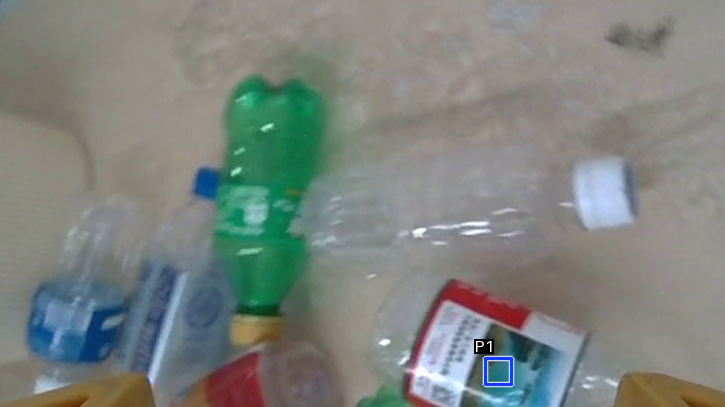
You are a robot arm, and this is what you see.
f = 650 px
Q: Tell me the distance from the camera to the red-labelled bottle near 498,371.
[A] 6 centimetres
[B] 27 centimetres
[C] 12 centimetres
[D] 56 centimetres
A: [B] 27 centimetres
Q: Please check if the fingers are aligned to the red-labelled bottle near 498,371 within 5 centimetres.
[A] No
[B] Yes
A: [A] No
